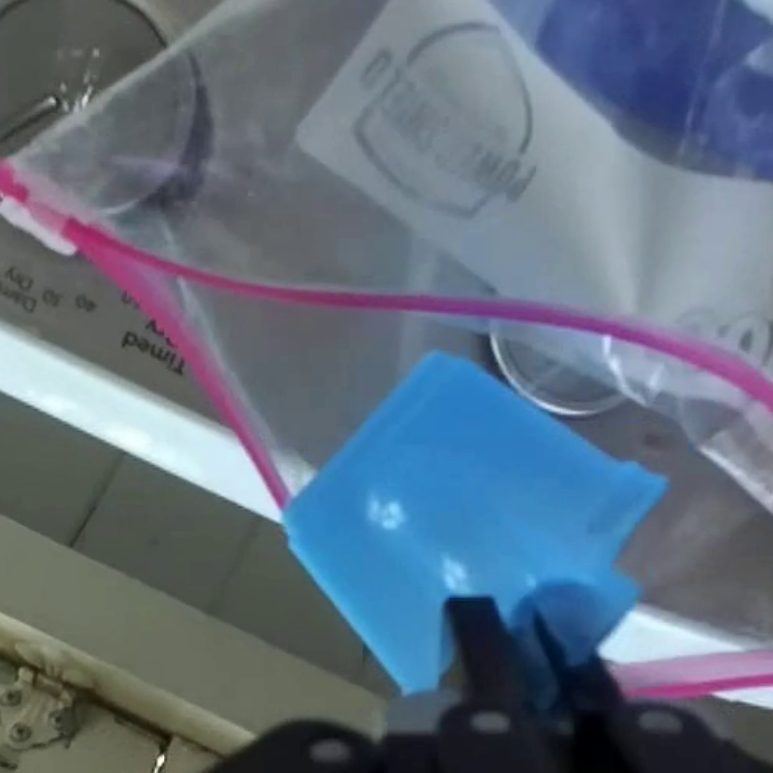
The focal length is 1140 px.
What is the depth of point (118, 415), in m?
0.359
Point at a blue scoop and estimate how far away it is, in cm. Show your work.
Pixel: (451, 479)
Edges: (374, 654), (572, 432)
Apparent size = sqrt((572 - 374)^2 + (654 - 432)^2) = 297 px
Real size: about 4.6 cm
Distance from the camera = focal length * real size / apparent size = 1140 * 4.6 / 297 = 17.7 cm
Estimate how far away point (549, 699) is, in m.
0.143
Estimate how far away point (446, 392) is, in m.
0.182
